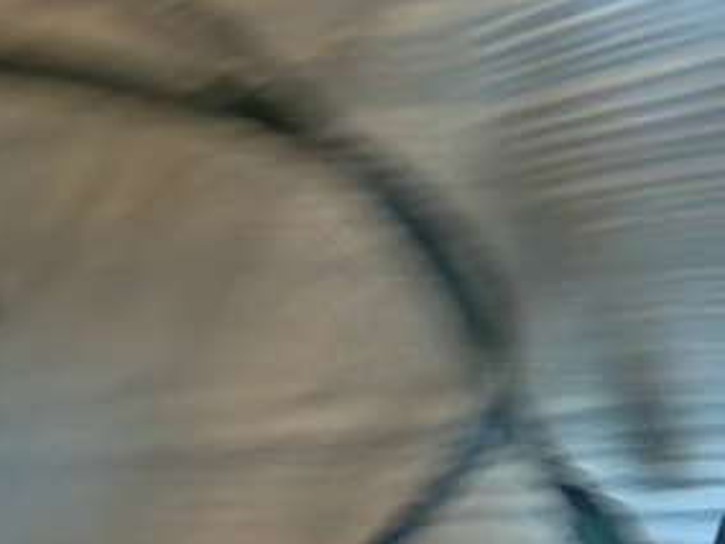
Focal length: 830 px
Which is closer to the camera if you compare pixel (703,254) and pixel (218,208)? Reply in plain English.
Of pixel (703,254) and pixel (218,208), the camera is closer to pixel (703,254).
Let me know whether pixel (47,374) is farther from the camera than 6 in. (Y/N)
Y
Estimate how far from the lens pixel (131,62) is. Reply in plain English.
Looking through the camera, pixel (131,62) is about 8.8 in away.
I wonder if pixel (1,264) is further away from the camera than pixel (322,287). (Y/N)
Y
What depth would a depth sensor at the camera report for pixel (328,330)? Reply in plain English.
The photo places pixel (328,330) at a depth of 8.8 in.
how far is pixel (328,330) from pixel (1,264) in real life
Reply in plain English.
The actual distance between pixel (1,264) and pixel (328,330) is close to 5.1 in.
